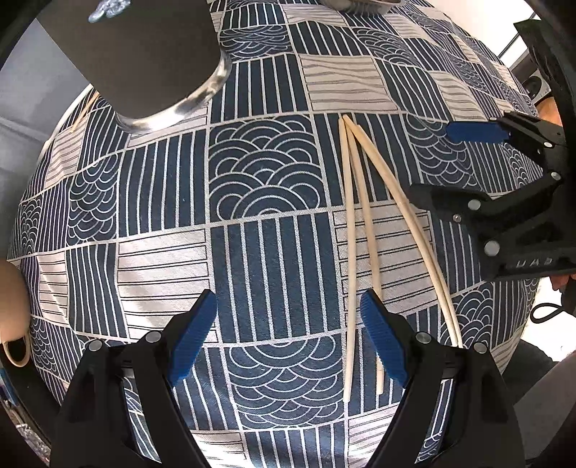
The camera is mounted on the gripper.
i need the depth for the spot at column 357, row 140
Report lengths in m. Round it. Number only.
Answer:
0.14
Distance of the spot at column 392, row 358 relative to the spot at column 301, row 276? Report lengths in m. Round it. Number only.
Answer:
0.07
Please verify whether the lens is less than 0.2 m from the spot at column 209, row 62. Write 1 for yes and 0 for no.
Answer:
1
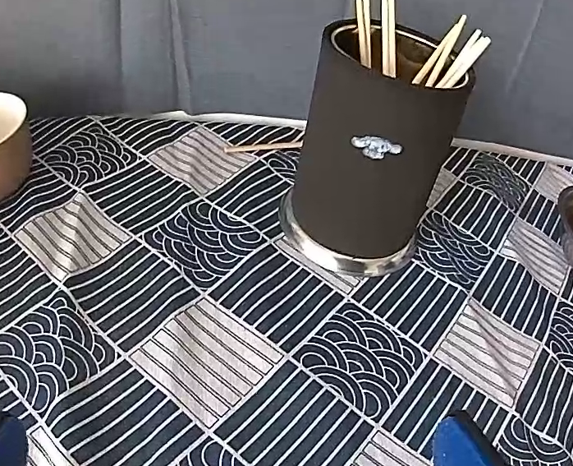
i need the depth for the spot at column 303, row 85
Report lengths in m. Round it. Number only.
Answer:
0.49
Distance of the spot at column 345, row 151 relative to the spot at column 456, row 341? Report lengths in m. Round it. Number only.
Answer:
0.16
Please verify whether the lens is less than 0.9 m from the spot at column 318, row 174. Write 1 for yes and 0 for no.
Answer:
1
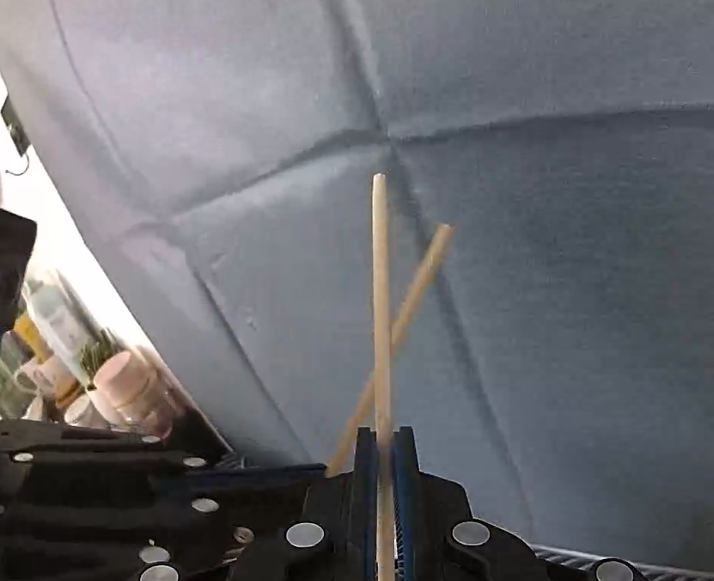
i need the depth for the spot at column 340, row 48
Report lengths in m. Round it. Number only.
Answer:
0.15
Distance of the spot at column 510, row 524 relative to the spot at column 565, row 458? Report lengths in m. Round it. Number only.
Answer:
0.11
Please verify whether the lens is less than 0.7 m from the spot at column 96, row 202. Write 1 for yes and 0 for no.
Answer:
1
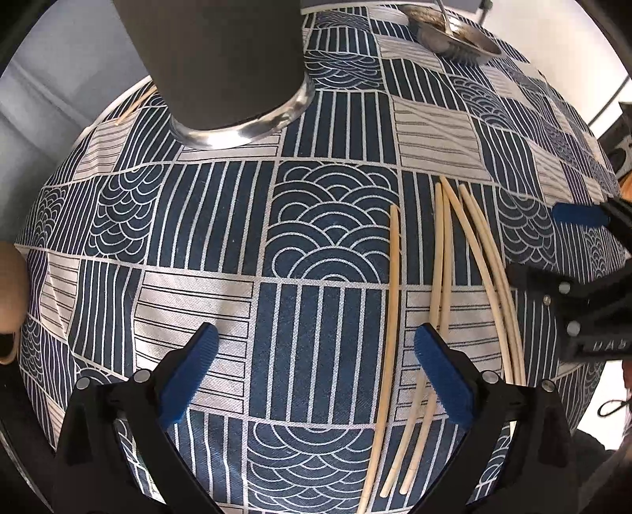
i need the depth for the spot at column 467, row 238
Report lengths in m. Round it. Number only.
Answer:
0.12
Distance of the spot at column 467, row 238 relative to the spot at column 245, row 75? Report lengths in m. Round it. Number only.
Answer:
0.16
Please verify whether the lens is less than 0.074 m from the spot at column 249, row 179. Write 1 for yes and 0 for no.
Answer:
0
